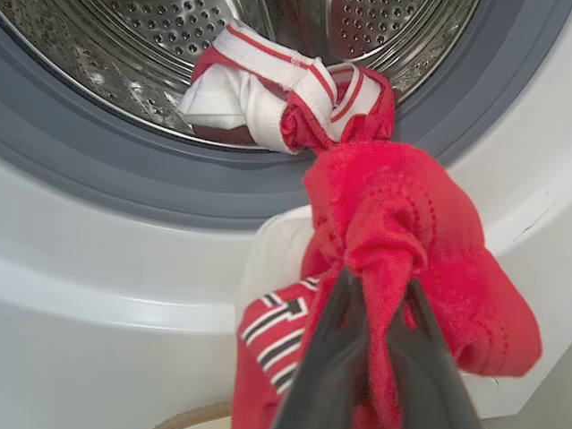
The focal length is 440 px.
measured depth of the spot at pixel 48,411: 38 centimeters
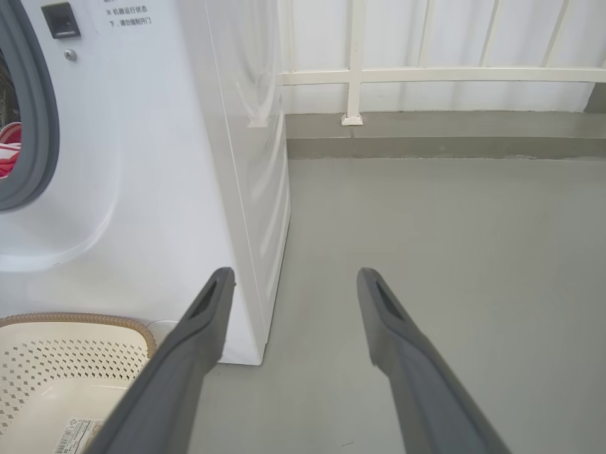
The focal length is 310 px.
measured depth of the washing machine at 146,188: 28 centimeters
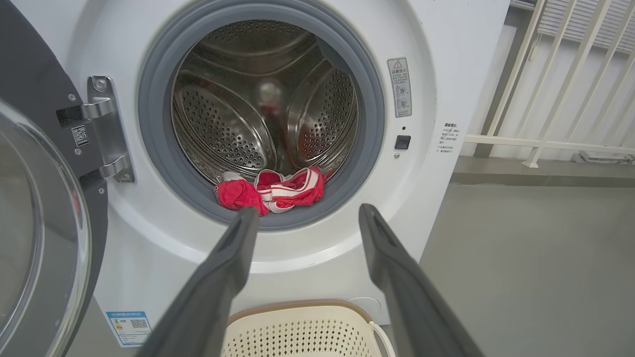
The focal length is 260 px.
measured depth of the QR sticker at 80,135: 28 centimeters
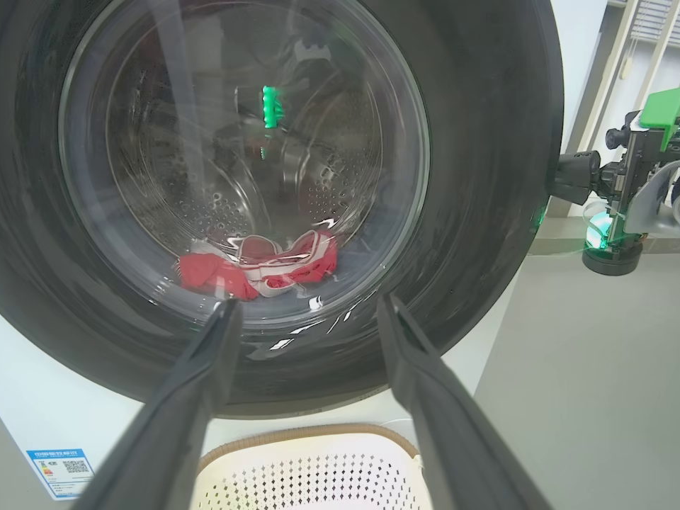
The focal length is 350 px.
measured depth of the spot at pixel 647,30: 124 centimeters
